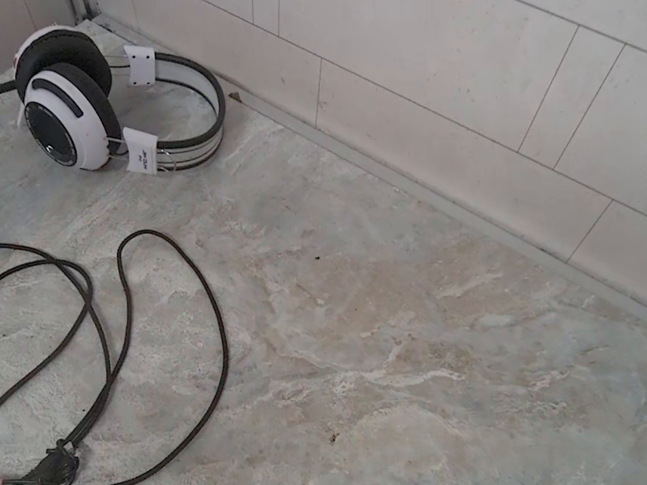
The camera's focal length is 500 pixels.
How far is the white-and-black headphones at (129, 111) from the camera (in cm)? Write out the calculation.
Actual size ≈ 21.7 cm
Opposite edges: (14, 82), (222, 136)
Size in the image = √((222 - 14)² + (136 - 82)²) = 215 px
Depth = focal length × actual size / size in the image = 500 × 21.7 / 215 = 50.5 cm
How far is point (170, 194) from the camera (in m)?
0.56
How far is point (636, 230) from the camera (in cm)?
48.8
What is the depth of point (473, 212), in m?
0.56
